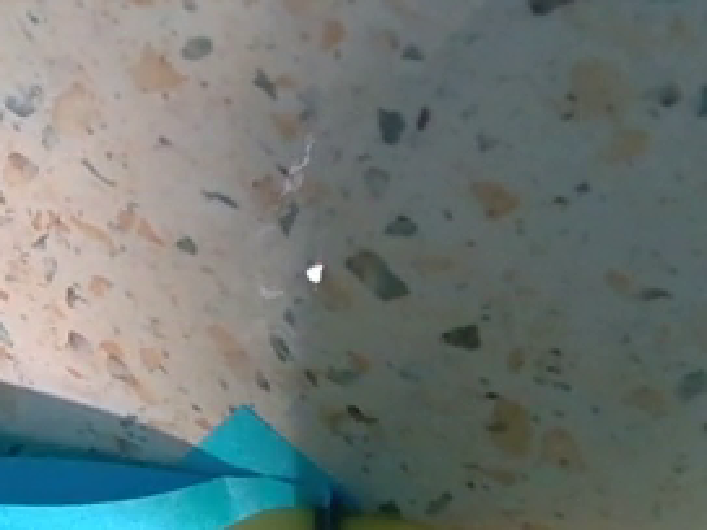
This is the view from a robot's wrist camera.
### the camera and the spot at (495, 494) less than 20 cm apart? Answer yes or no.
Yes

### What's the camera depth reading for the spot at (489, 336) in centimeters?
7.5

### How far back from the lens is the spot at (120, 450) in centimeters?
10.2

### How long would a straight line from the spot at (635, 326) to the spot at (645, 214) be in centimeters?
0.9

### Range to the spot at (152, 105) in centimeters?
7.5

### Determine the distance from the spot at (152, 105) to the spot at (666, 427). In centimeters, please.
4.4

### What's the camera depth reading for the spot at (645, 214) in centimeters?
6.4

